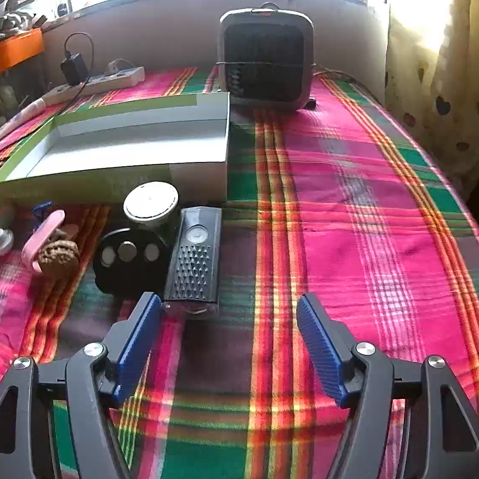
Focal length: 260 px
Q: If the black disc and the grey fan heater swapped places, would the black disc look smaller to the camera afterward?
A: yes
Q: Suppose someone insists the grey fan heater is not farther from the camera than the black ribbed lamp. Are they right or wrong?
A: wrong
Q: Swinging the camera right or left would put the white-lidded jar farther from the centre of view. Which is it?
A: right
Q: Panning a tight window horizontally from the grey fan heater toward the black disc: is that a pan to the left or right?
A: left
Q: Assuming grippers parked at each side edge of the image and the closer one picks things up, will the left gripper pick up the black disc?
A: yes
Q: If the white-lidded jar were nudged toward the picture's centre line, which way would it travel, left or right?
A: right
